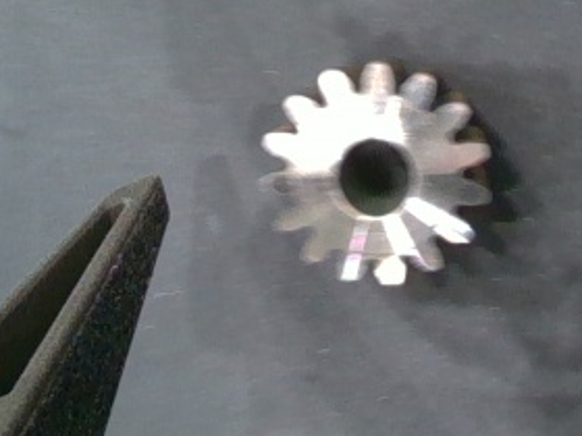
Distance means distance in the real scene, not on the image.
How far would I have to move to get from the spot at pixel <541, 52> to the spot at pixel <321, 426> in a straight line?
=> approx 10.5 cm
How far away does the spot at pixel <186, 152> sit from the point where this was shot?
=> Its depth is about 15.9 cm.
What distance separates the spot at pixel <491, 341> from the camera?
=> Depth: 15.6 cm.
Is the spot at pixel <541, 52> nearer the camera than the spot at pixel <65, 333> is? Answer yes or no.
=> no
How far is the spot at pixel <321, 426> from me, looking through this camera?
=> The camera is 17.2 cm from the spot at pixel <321, 426>.
